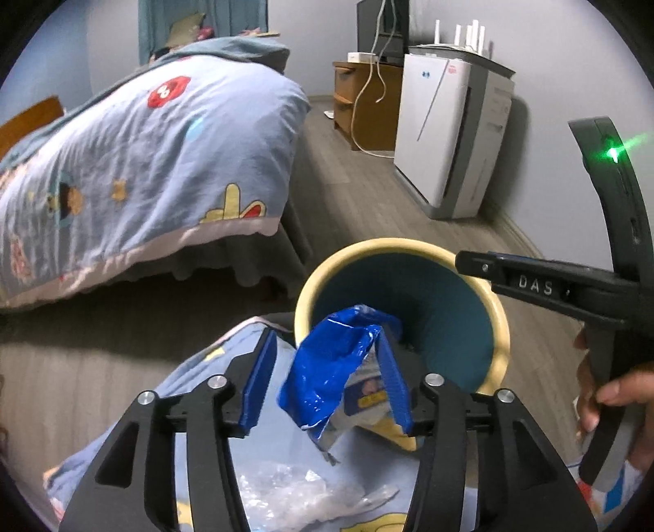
Question: the depth at the surface at <199, 251>? Roughly is fine. Tell me briefly.
Answer: Close to 42 cm.

Question: Is it the surface at <205, 433> or the surface at <123, 251> that's farther from the camera? Answer in a sentence.
Answer: The surface at <123, 251>, it's more distant.

Question: From the camera's point of view, is the surface at <466, 118> more than 29 cm away? True or false?
Answer: true

